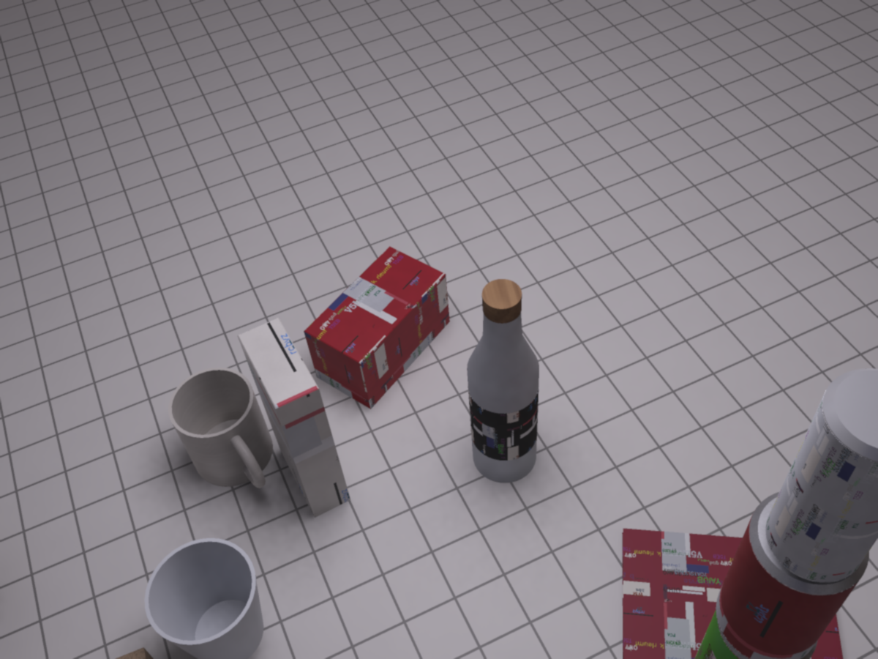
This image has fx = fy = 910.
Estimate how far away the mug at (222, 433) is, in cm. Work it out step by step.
Actual size ≈ 11.2 cm
Edge pixels: (198, 371), (241, 483)
Size in the image = √((241 − 198)² + (483 − 371)²) = 120 px
Depth = focal length × actual size / size in the image = 910 × 11.2 / 120 = 84.9 cm
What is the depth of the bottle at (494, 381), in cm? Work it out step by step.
Actual size ≈ 5.8 cm
Edge pixels: (467, 381), (538, 381)
Size in the image = 538 − 467 = 71 px
Depth = focal length × actual size / size in the image = 910 × 5.8 / 71 = 74.3 cm
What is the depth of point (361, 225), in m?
1.073
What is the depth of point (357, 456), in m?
0.873
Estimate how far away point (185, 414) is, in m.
0.851
